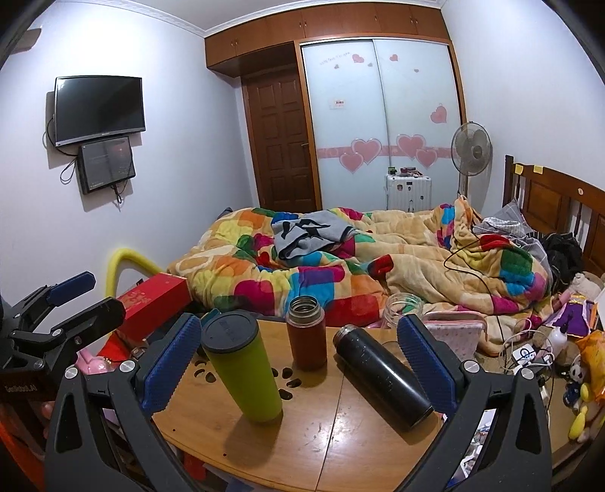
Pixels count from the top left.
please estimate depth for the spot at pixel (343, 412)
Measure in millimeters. 284 millimeters
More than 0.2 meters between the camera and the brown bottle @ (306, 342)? Yes
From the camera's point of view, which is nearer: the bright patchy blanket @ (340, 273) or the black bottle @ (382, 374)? The black bottle
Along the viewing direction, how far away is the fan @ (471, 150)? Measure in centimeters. 126.2 centimeters
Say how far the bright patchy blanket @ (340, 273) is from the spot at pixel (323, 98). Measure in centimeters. 193.3 centimeters
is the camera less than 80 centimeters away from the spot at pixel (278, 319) Yes
